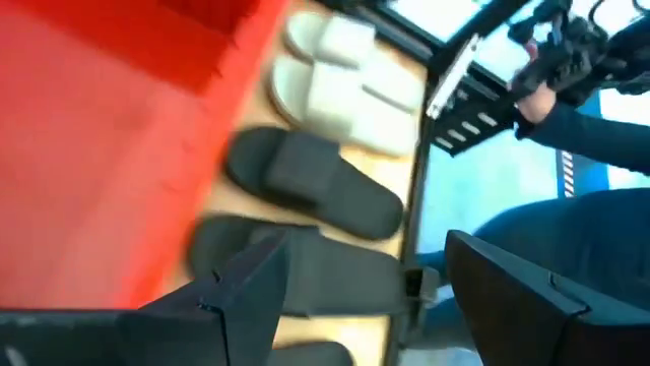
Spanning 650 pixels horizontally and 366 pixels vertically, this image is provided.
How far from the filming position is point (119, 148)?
0.375 m

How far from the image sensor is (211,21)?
452 millimetres

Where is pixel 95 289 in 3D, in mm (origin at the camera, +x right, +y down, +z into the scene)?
(-232, 103, 325)

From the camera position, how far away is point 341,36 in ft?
1.727

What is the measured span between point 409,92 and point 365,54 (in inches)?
5.33

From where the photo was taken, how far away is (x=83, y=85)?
1.222 feet

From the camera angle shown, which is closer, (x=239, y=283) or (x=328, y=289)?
(x=239, y=283)

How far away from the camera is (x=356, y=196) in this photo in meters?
0.473

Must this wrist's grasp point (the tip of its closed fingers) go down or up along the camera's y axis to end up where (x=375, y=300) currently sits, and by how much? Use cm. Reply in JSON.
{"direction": "down", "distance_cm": 13.7}

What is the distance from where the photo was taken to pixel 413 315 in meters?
0.474

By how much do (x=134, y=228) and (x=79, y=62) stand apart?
20.5cm

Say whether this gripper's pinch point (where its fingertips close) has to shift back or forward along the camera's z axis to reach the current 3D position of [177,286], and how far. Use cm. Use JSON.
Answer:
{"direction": "forward", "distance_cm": 25.5}

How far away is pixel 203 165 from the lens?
8.77 inches

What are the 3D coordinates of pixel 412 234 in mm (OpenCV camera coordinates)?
(135, 76, 525)

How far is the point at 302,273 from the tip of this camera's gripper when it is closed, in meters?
0.296

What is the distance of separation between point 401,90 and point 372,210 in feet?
0.878

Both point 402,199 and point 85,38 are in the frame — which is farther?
point 402,199

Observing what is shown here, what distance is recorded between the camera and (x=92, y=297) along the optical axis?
322 millimetres

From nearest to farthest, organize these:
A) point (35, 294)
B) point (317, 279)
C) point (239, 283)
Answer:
point (239, 283) < point (35, 294) < point (317, 279)

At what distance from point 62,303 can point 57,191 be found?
11.2cm

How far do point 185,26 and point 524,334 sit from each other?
50.9cm

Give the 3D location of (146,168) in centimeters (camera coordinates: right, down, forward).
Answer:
(-21.2, -2.1, 38.2)

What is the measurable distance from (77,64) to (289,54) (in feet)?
0.940

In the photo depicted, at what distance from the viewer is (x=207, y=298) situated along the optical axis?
6.1 cm

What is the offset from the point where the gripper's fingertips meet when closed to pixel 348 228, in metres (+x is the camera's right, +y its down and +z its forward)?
(0.019, 0.040, 0.355)

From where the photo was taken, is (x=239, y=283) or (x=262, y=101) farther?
(x=262, y=101)

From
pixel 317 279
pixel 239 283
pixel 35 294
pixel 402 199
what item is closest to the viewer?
pixel 239 283
